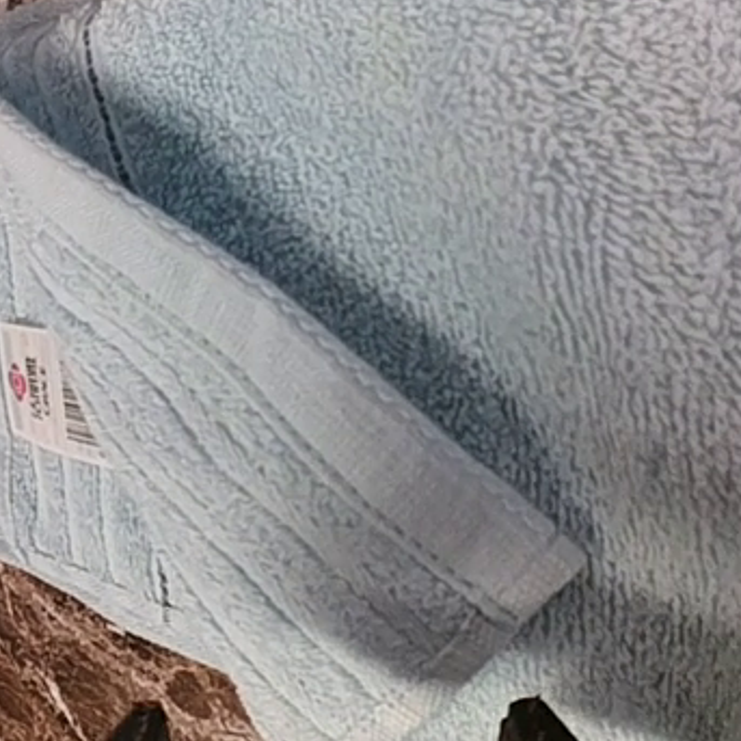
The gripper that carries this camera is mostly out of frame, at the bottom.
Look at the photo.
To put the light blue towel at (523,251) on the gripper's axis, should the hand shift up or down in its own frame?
Up
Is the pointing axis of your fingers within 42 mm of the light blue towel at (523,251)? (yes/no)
No
